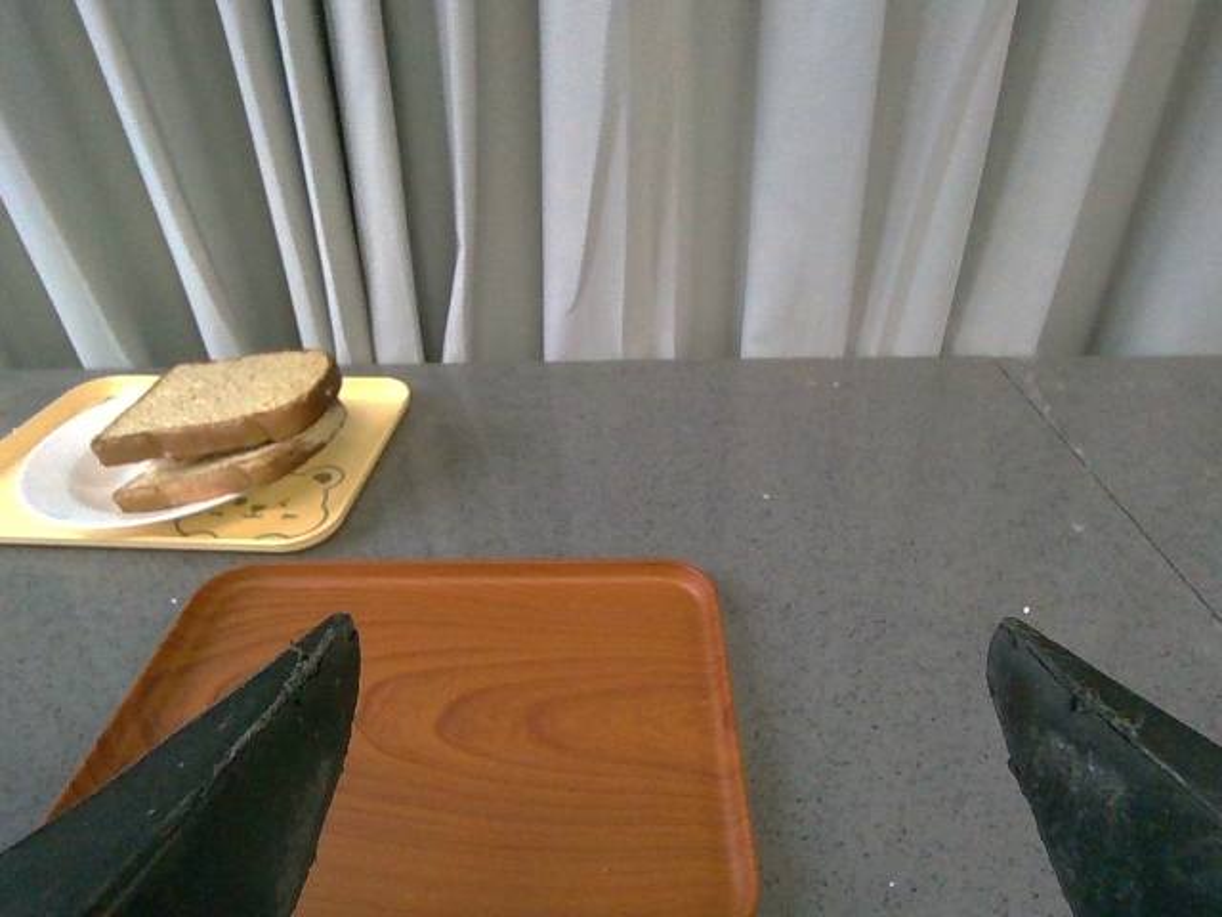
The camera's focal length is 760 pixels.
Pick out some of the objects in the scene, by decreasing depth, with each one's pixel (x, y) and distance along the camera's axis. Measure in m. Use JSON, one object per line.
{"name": "gray curtain", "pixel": [359, 180], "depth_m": 0.615}
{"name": "white plate", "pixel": [60, 480], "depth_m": 0.557}
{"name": "yellow tray", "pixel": [300, 511], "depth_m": 0.525}
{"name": "bread slice", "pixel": [195, 409], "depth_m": 0.498}
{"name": "bread slice", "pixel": [170, 482], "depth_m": 0.485}
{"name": "brown wooden tray", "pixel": [529, 738], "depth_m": 0.365}

